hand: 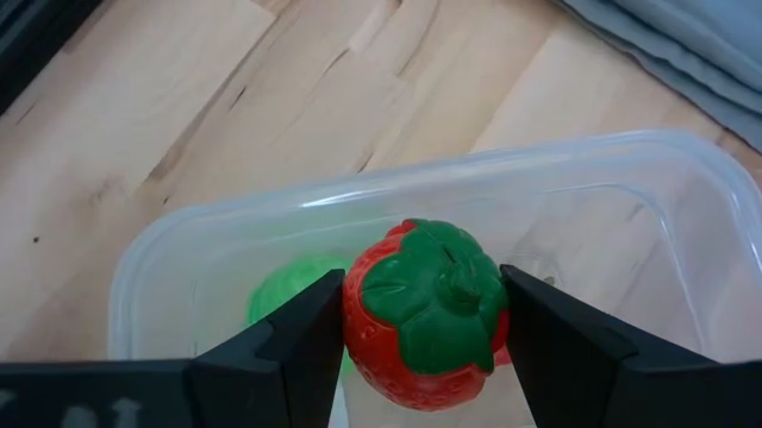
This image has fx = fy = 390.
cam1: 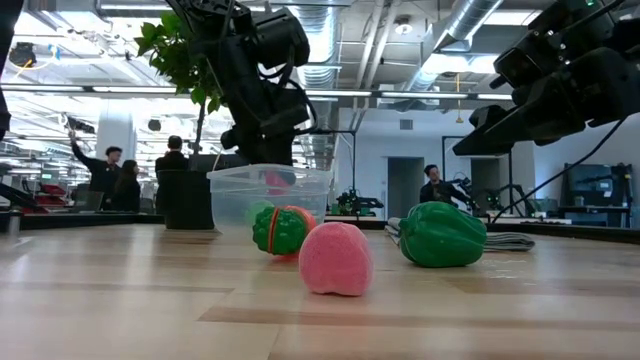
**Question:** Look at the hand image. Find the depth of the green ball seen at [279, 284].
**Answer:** Approximately 185 millimetres

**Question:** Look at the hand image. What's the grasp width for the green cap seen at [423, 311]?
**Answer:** Approximately 33 millimetres

